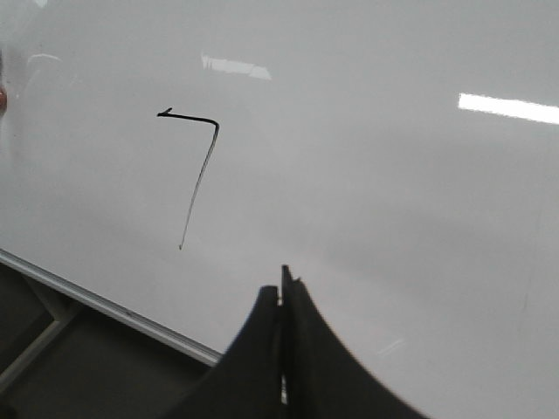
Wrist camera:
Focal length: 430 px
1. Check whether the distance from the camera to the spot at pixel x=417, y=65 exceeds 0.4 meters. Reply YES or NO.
NO
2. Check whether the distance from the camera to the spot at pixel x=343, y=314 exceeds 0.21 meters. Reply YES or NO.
YES
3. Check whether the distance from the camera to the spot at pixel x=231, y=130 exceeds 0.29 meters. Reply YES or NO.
YES
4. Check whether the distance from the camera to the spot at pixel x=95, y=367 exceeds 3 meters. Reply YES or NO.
NO
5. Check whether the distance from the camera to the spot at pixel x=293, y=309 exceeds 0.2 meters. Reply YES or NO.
NO
